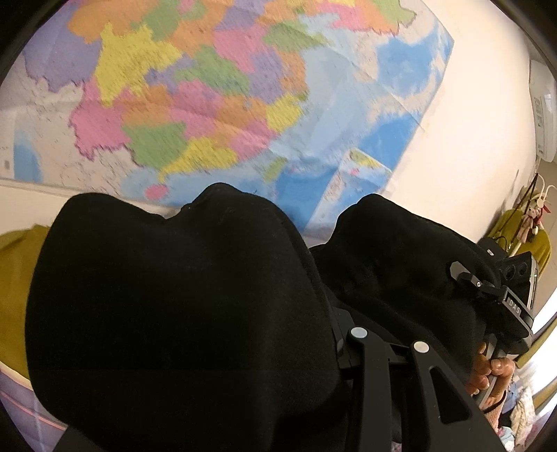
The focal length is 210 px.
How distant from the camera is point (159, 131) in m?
0.238

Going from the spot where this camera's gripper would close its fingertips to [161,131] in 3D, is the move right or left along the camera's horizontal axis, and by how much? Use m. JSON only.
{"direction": "left", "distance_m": 0.164}

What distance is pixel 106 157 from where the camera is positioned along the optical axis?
0.229 metres

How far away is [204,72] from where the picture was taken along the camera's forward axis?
20.5 cm

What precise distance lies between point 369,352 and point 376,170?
1.277 ft

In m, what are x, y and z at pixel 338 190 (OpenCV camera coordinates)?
(0.112, -0.092, 0.381)

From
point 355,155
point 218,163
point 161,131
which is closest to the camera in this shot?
point 161,131

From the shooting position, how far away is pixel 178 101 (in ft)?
0.724

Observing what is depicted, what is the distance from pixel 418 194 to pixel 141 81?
0.605 metres

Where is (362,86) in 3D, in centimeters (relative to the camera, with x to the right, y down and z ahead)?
(13.7, -24.8, 26.3)

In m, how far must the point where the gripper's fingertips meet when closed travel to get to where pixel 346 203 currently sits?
0.323

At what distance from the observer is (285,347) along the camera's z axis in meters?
0.069

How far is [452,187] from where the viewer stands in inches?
18.66

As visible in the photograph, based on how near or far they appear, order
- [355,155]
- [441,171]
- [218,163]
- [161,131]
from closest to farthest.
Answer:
[161,131]
[218,163]
[355,155]
[441,171]

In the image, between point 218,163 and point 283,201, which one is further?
point 283,201

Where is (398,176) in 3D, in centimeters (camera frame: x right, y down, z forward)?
(25.9, -13.7, 39.7)

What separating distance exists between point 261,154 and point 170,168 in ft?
0.456

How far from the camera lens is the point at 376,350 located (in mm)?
67

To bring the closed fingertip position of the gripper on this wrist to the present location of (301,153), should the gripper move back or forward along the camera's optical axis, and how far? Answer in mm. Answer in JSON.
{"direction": "forward", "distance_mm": 188}

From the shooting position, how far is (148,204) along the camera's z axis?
30.0 cm

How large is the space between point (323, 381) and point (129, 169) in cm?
34.6

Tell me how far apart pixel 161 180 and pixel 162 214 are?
6.0cm

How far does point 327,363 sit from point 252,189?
0.303 metres

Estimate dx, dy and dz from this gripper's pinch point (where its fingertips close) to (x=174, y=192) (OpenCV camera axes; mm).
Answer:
(-162, -109, 172)

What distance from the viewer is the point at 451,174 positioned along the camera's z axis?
0.440 m

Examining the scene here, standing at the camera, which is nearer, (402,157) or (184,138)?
(184,138)

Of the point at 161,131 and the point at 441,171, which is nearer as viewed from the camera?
the point at 161,131
